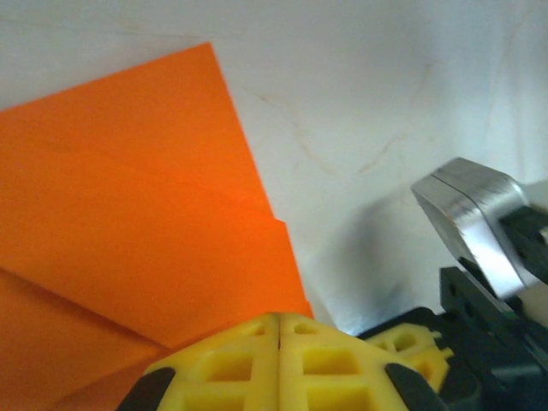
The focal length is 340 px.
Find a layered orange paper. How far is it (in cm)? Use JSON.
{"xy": [143, 243], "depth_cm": 9.2}
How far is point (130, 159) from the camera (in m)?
0.088
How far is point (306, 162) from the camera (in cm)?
13.2
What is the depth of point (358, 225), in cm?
16.0
